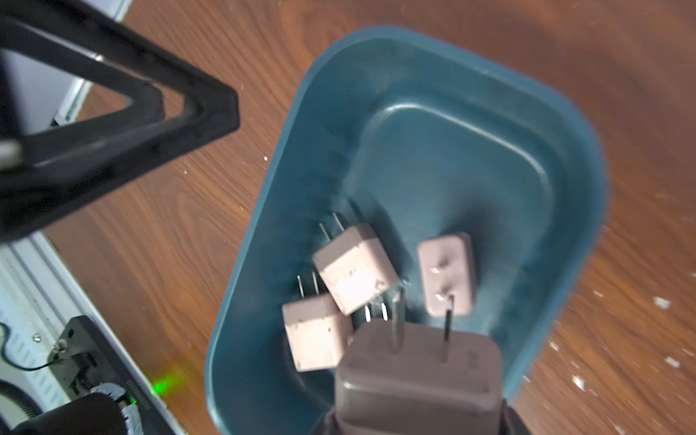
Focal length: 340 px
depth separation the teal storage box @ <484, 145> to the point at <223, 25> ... 0.098 metres.
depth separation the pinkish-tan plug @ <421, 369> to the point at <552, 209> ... 0.112 metres.
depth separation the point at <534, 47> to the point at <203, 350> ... 0.119 metres.
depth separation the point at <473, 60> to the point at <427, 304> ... 0.041 metres.
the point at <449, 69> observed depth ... 0.169 metres.
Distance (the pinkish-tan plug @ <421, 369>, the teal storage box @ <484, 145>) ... 0.166 metres.
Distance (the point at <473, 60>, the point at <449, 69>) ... 0.018 metres.
